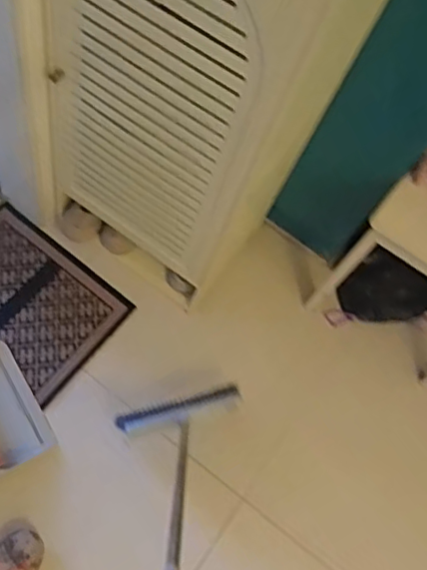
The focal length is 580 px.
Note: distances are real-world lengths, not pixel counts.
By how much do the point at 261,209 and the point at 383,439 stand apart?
0.63 metres

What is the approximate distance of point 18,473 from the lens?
121.7 centimetres

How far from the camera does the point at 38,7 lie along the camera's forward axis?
2.862 ft

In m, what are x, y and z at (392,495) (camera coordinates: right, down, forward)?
(0.431, 0.514, 1.520)

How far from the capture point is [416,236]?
1.18 metres

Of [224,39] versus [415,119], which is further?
[415,119]

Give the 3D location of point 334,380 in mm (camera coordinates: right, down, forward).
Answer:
(288, 231, 1477)

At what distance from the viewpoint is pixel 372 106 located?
4.464ft

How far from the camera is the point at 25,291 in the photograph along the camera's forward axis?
4.613ft

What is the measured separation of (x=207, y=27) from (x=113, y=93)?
11.31 inches

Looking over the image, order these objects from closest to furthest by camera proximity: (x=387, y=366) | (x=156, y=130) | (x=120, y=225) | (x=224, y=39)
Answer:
(x=224, y=39), (x=156, y=130), (x=120, y=225), (x=387, y=366)

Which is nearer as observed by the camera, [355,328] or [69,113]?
[69,113]

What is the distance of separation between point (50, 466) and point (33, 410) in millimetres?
131

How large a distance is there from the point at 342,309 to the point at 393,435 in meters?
0.32

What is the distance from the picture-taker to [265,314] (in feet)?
4.86

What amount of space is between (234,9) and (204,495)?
0.99 m

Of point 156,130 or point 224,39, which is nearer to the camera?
point 224,39

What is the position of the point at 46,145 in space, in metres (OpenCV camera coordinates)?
(-0.359, -0.300, 1.210)

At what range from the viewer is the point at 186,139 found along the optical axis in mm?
927

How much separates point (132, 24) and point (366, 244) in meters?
0.65

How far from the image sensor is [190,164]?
38.79 inches

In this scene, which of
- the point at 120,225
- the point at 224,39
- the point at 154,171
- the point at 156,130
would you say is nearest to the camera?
the point at 224,39

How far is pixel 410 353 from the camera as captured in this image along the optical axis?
4.901ft
